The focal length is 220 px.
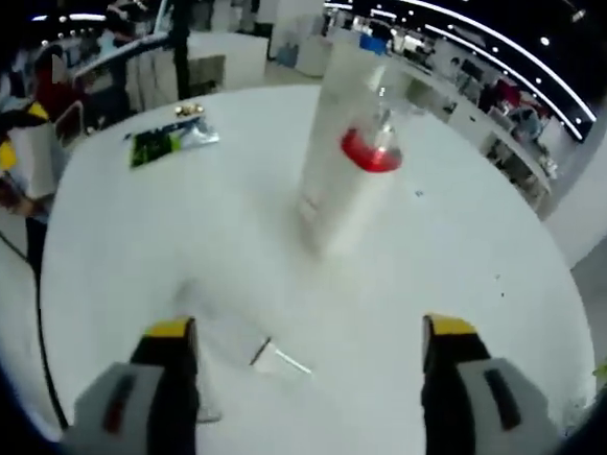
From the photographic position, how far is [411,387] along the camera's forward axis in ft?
0.503

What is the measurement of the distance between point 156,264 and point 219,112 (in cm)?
35.1

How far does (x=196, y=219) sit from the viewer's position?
23.4 centimetres

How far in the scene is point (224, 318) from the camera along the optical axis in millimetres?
177

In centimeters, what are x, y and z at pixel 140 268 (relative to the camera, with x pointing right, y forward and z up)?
(-17.5, 18.4, -4.5)

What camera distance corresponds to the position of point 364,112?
12.8cm

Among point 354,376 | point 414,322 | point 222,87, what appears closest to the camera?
point 354,376

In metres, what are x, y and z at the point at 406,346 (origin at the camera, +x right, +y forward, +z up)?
(0.105, 0.181, -0.124)

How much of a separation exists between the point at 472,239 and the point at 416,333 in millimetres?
220

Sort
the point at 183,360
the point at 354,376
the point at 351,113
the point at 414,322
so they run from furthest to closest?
the point at 414,322, the point at 354,376, the point at 351,113, the point at 183,360

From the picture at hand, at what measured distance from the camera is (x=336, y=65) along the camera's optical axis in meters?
0.131

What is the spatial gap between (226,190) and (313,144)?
0.459ft

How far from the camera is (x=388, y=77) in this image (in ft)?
6.305

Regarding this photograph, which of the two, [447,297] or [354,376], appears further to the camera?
[447,297]

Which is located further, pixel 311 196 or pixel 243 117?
pixel 243 117

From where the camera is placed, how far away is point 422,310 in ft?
0.683

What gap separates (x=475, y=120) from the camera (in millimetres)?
1332

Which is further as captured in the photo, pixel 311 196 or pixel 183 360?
pixel 311 196

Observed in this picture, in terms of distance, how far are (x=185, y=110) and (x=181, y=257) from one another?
370 mm

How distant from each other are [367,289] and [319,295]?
5.3 centimetres

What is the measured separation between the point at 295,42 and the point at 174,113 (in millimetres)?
3904

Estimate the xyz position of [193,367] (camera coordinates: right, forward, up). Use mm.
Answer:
(-50, 75, -64)

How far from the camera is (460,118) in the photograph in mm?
1454
